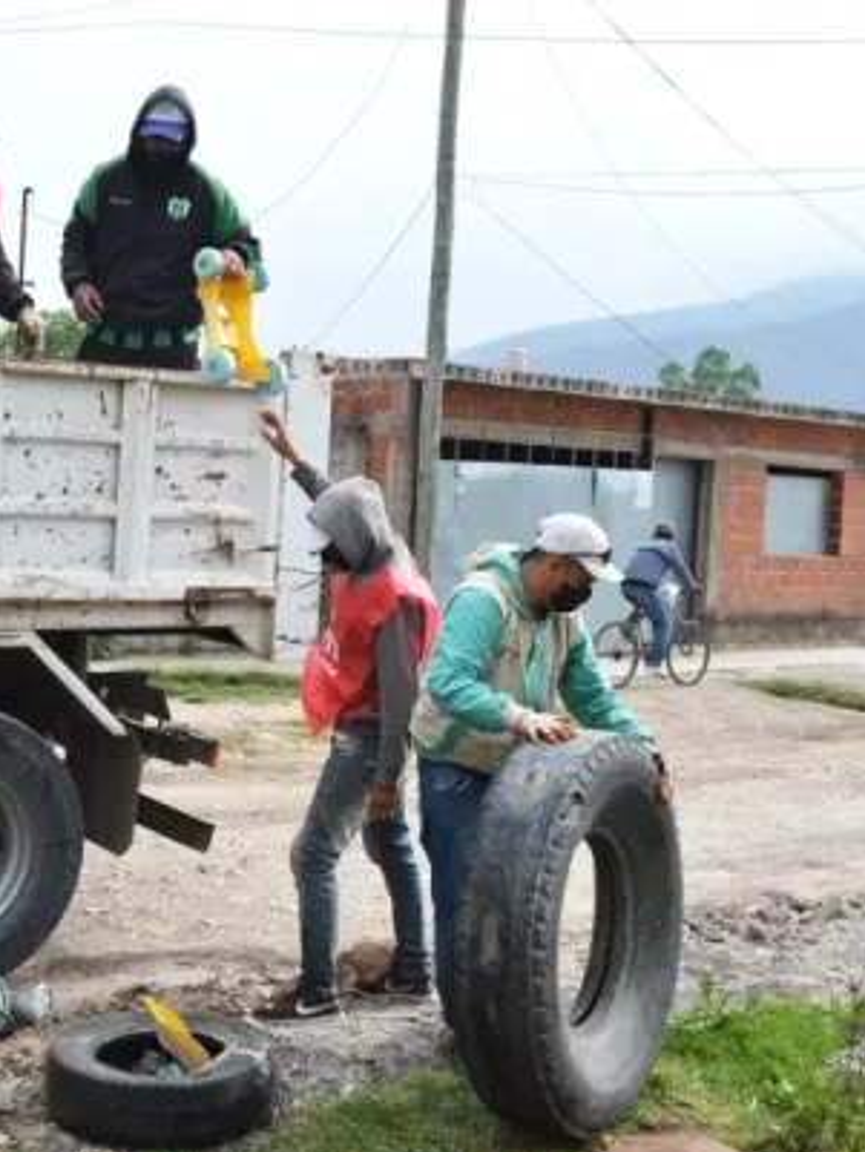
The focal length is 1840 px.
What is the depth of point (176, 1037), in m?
4.992
